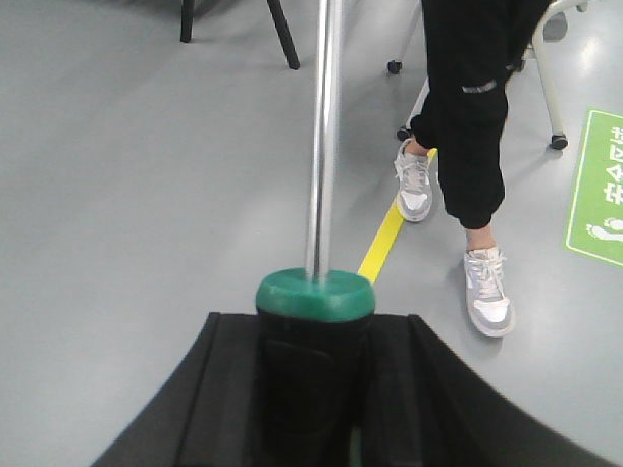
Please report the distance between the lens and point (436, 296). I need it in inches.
54.8
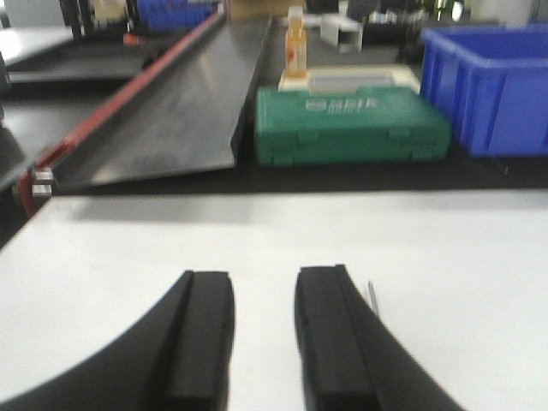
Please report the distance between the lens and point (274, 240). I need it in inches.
24.8
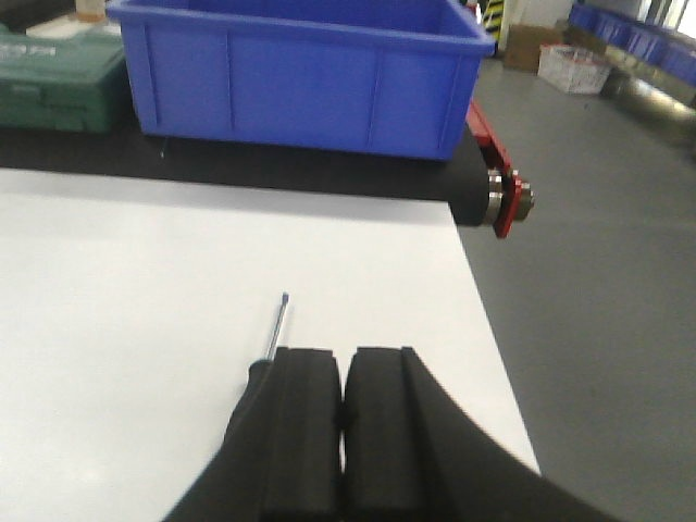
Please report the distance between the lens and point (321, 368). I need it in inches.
4.2
